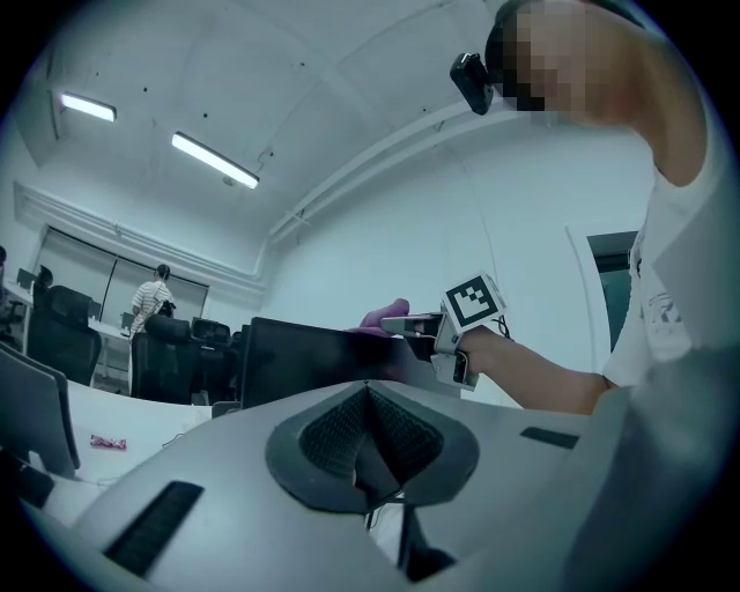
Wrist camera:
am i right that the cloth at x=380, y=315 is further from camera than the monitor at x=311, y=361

Yes

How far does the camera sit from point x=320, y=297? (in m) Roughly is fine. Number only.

2.1

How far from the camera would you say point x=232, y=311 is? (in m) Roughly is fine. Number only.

2.8

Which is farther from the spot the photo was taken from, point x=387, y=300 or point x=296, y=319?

point x=296, y=319

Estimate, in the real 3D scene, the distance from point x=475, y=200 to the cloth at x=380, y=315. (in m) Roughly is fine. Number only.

1.4

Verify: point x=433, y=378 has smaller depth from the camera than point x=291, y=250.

Yes

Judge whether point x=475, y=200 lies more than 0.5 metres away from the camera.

Yes

